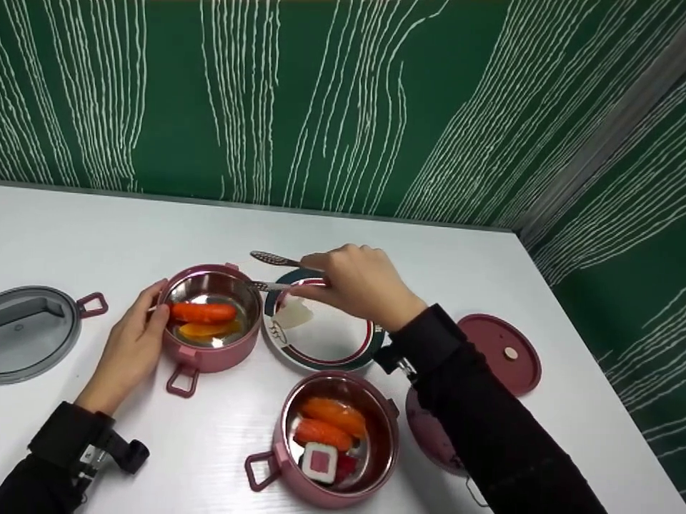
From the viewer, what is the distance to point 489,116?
723 mm

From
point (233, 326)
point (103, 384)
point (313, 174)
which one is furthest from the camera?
point (313, 174)

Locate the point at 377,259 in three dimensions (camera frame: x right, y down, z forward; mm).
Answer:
(40, 3, 459)

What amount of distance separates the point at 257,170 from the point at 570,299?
710 mm

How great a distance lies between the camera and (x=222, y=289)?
0.538 meters

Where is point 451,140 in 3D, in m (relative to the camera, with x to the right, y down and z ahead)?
(0.202, -0.220, 0.751)

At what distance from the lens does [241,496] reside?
42.3 cm

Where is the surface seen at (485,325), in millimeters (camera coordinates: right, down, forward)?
(245, 120, 698)

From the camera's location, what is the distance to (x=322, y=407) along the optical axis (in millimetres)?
487

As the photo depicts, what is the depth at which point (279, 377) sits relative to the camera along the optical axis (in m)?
0.535

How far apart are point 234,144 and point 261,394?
440 millimetres

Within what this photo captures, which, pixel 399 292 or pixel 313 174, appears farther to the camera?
pixel 313 174

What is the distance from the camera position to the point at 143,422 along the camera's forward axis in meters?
0.440

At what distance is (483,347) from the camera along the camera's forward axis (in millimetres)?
670

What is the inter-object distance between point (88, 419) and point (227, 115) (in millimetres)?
500

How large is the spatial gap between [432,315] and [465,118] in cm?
44.7

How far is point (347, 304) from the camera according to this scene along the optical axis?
445 millimetres

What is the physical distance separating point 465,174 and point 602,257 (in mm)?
300

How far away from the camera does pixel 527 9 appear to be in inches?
23.33

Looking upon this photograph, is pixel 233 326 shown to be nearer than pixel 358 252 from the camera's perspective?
No

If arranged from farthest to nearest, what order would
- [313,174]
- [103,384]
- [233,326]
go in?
[313,174]
[233,326]
[103,384]

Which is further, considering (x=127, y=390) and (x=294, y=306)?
(x=294, y=306)

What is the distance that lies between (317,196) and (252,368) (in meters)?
0.407
